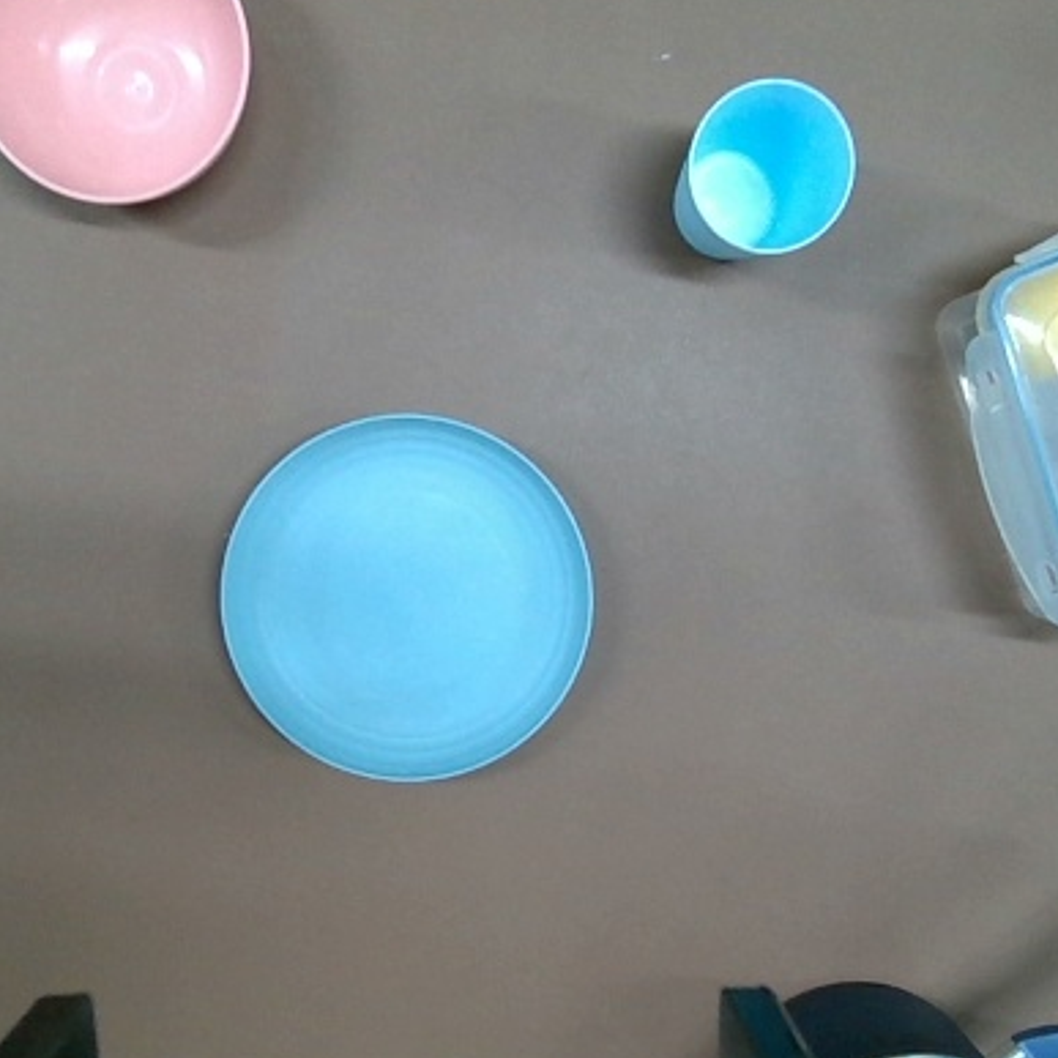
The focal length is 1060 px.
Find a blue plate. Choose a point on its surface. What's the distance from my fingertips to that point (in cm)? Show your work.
Where the fingertips would meet: at (412, 1004), depth: about 16.4 cm
Blue plate: at (403, 594), depth: about 58.6 cm
Ahead = object depth - fingertip depth = 58.6 - 16.4 = 42.2 cm
Right of the fingertips: about -3.3 cm
Down from the fingertips: about -7.3 cm
Distance = sqrt(ahead^2 + right^2 + down^2) = sqrt(42.2^2 + (-3.3)^2 + (-7.3)^2) = 43.0 cm
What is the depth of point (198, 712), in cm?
59.8
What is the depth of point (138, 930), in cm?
61.6
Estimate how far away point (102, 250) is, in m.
0.557
